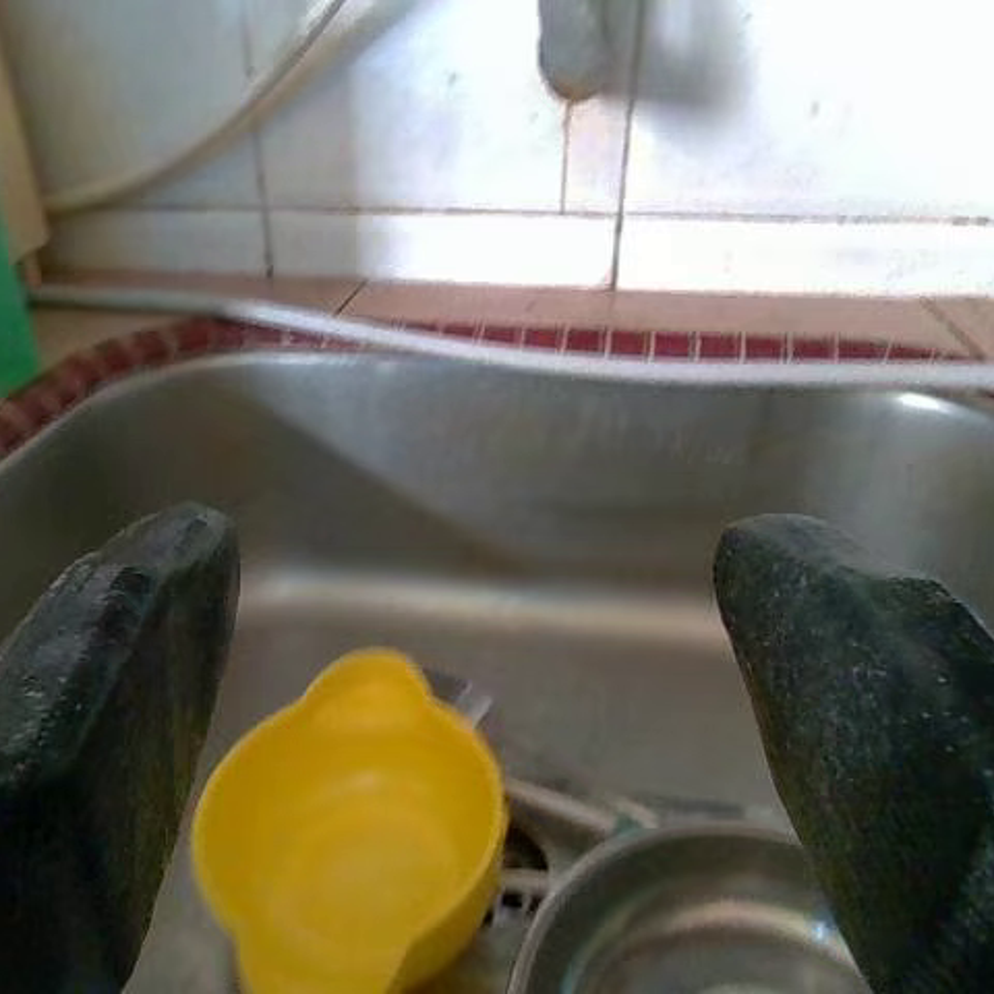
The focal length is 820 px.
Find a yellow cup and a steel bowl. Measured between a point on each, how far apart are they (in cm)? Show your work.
Yellow cup: at (351, 831), depth ≈ 29.7 cm
Steel bowl: at (698, 932), depth ≈ 27.6 cm
Offset in the image plane ≈ 12.2 cm
Depth offset = 29.7 - 27.6 = 2.1 cm
Distance = √(offset in the image plane² + depth offset²) = √(12.2² + 2.1²) = 12.4 cm
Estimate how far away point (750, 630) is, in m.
0.092
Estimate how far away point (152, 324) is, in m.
0.396
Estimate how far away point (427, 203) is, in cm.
41.9
